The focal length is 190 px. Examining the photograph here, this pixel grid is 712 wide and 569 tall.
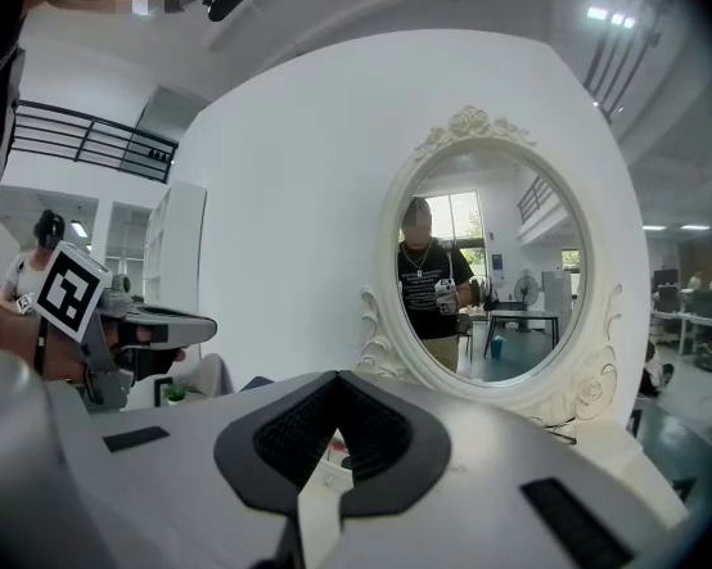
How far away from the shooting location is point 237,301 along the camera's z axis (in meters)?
0.791

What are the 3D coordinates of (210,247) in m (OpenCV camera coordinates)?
(-0.856, -0.213, 0.953)

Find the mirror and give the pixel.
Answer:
(492, 269)

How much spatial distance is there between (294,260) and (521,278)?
638mm

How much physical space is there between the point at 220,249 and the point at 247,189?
356mm

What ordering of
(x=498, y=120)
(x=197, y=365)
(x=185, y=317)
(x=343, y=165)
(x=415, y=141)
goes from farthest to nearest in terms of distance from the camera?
(x=197, y=365), (x=343, y=165), (x=415, y=141), (x=498, y=120), (x=185, y=317)

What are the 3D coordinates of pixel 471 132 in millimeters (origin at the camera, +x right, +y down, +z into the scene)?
(277, -350, 347)

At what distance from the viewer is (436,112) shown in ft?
1.370

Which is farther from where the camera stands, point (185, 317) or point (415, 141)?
point (415, 141)

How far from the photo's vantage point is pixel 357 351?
0.524m

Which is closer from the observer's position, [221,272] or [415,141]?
[415,141]

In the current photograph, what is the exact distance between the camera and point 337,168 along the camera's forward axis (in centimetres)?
55.6

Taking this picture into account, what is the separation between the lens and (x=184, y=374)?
89.8 centimetres

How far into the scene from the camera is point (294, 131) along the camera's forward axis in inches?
25.86

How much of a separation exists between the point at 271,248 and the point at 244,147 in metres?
0.723

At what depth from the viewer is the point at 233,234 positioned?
2.700ft

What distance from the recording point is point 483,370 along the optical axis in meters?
0.397

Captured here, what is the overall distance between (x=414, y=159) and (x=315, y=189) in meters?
0.333
